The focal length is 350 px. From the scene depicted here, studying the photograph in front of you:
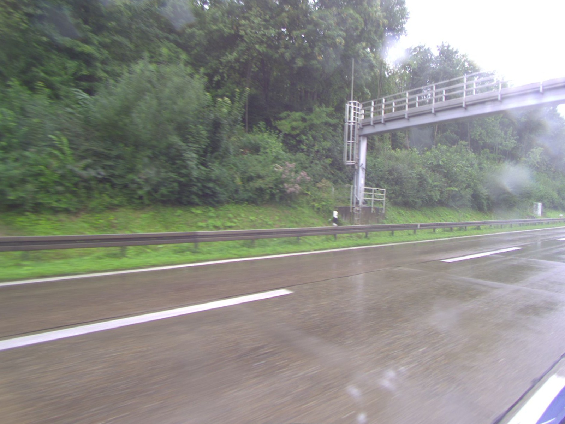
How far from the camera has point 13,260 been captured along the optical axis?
9.54 metres

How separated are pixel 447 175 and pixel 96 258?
94.1ft

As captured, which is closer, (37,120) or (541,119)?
(37,120)

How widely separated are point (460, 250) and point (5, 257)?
1377 cm

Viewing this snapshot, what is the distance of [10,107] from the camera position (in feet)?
44.2

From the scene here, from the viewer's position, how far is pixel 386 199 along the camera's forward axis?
2254 centimetres

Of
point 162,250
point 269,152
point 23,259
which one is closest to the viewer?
point 23,259

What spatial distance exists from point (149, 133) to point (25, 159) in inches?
188

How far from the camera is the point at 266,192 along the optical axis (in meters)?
17.4

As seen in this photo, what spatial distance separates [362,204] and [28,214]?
49.8 ft

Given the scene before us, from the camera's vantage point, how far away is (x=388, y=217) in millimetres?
21809

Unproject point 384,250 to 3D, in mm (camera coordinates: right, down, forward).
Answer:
(3535, 1271, 12003)

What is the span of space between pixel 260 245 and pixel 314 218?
22.3 ft

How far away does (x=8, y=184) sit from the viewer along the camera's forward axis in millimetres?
11426

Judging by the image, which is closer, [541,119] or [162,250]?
[162,250]

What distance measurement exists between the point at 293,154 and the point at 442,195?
45.1 ft

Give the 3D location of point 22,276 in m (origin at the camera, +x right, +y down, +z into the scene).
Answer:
(-5.27, 1.25, 7.37)

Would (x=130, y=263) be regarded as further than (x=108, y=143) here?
No

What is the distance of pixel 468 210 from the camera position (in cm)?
3059

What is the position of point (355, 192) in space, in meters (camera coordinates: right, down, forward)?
(4.36, -1.15, 20.60)

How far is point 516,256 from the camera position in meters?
10.6

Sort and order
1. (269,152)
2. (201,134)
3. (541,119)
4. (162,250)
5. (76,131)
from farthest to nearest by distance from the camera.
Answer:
(541,119) > (269,152) > (201,134) > (76,131) > (162,250)

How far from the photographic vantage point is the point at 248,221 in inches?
623
